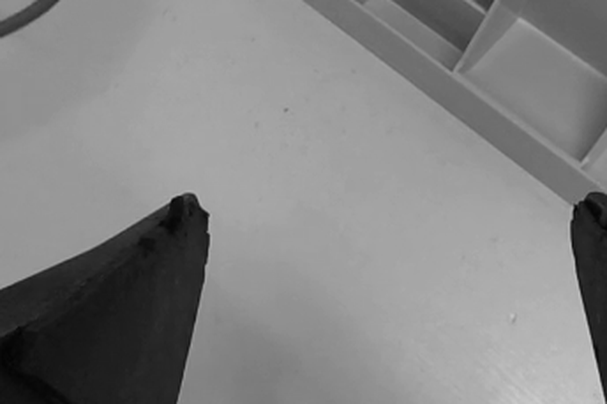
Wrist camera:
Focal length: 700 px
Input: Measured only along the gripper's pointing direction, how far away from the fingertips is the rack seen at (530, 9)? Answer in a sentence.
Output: The axial distance from the jaws to the rack seen at (530, 9) is 20.1 cm.
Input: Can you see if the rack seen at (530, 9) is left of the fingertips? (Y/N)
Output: N.
